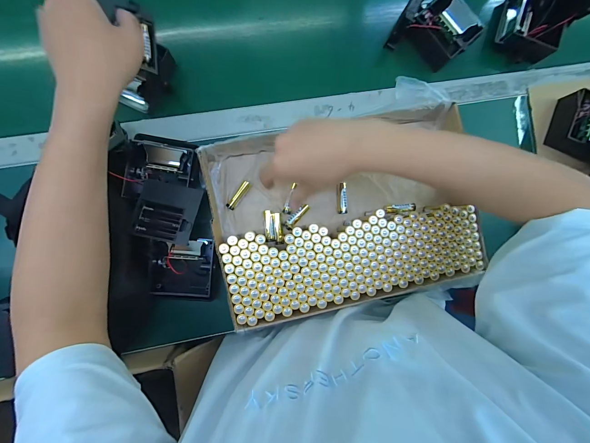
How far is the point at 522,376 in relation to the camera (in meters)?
0.202

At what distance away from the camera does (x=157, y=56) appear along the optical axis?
14.61 inches

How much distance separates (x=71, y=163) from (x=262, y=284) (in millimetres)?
251

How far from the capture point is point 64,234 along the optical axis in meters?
0.270

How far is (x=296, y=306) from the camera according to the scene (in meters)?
0.373

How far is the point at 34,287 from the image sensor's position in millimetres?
255

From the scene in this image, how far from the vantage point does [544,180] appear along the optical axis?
28.6cm

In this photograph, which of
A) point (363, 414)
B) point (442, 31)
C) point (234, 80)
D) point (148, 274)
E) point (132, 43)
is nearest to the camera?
point (363, 414)

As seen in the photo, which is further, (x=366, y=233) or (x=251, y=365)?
(x=366, y=233)

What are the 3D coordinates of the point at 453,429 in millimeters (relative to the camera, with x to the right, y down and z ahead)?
(105, 137, 176)

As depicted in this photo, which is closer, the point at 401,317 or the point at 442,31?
the point at 401,317

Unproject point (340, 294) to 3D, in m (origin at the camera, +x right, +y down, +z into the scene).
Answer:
(0.064, 0.104, 0.378)

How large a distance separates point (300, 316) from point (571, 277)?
284mm

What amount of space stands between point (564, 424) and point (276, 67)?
2.065 ft

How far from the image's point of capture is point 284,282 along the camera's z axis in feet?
1.219

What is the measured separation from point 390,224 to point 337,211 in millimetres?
82

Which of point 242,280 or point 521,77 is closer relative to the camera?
point 242,280

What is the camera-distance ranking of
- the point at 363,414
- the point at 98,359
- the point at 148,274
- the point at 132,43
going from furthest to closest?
the point at 148,274 → the point at 132,43 → the point at 98,359 → the point at 363,414

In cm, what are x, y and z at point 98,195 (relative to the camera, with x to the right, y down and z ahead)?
(-21.6, -2.9, 29.3)

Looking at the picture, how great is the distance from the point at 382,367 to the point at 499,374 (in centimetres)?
8.7

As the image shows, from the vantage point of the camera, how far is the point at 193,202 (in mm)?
359

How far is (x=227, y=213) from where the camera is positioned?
1.334ft

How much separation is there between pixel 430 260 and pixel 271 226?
0.790 feet
